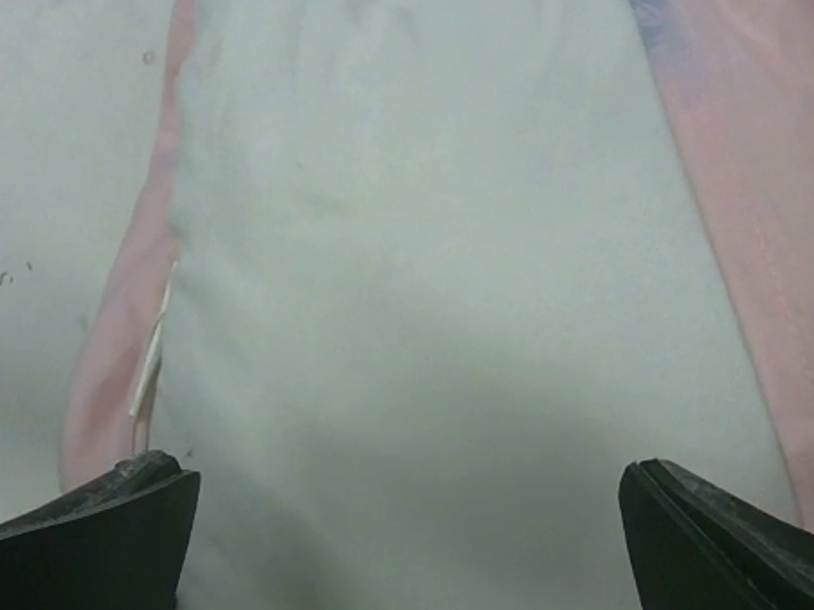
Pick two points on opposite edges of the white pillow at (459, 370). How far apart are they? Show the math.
Physical size ≈ 25.0 cm
Endpoints: (162, 370), (751, 370)
Apparent size = 751 − 162 = 589 px
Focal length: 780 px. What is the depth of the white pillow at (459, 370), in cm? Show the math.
Distance from the camera = focal length × physical size / apparent size = 780 × 25.0 / 589 = 33.1 cm
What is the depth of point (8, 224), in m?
0.39
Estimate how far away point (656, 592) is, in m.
0.13
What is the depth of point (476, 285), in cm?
32.5
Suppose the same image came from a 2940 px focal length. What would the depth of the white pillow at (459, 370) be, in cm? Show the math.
Distance from the camera = focal length × physical size / apparent size = 2940 × 25.0 / 589 = 124.8 cm
